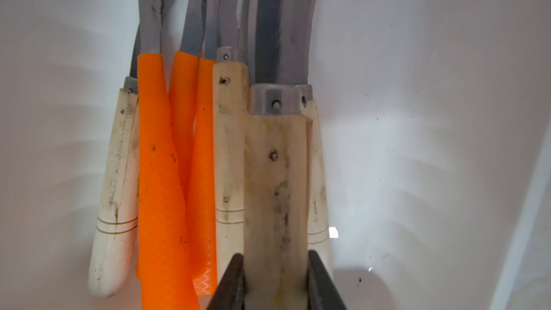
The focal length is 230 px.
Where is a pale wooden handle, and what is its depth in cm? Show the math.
Pixel: (110, 267)
Endpoints: (106, 297), (134, 94)
Apparent size = √((134 − 106)² + (297 − 94)²) = 205 px
True size ≈ 12.6 cm
Depth = focal length × true size / apparent size = 230 × 12.6 / 205 = 14.1 cm
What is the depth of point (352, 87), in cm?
15.7
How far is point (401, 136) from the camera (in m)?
0.158
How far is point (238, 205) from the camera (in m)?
0.130
